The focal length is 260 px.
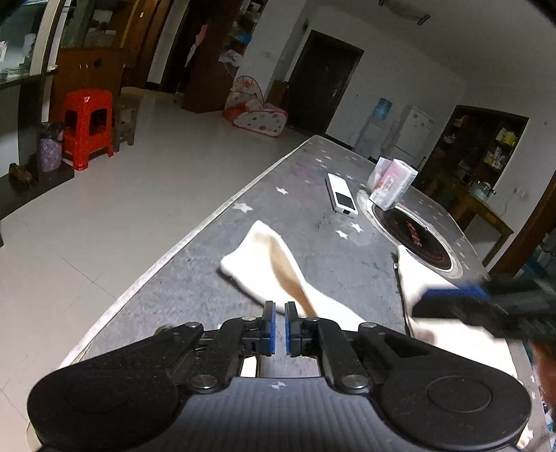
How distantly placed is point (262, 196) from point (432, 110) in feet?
16.21

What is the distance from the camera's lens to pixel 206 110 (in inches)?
131.78

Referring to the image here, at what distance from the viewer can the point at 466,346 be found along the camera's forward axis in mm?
260

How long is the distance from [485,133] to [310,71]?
317.6 cm

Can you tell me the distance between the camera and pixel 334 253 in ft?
1.08

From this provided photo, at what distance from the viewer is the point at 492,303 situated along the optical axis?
12.0 cm

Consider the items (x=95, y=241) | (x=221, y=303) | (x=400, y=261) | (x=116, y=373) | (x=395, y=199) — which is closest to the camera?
(x=116, y=373)

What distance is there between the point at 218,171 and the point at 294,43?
3.26 m

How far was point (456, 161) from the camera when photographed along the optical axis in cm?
343.8

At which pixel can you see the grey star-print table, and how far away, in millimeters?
[195, 278], 213 millimeters

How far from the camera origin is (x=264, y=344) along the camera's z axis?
104 millimetres

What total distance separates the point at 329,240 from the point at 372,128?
4.65m

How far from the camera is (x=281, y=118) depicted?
124.20 inches

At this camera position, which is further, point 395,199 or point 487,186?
point 487,186

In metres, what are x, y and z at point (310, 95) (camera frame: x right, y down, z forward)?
(0.561, -2.702, 4.117)

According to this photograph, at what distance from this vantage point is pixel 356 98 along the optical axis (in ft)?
13.11

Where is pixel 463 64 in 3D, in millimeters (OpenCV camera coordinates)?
(3378, -3316, 2924)
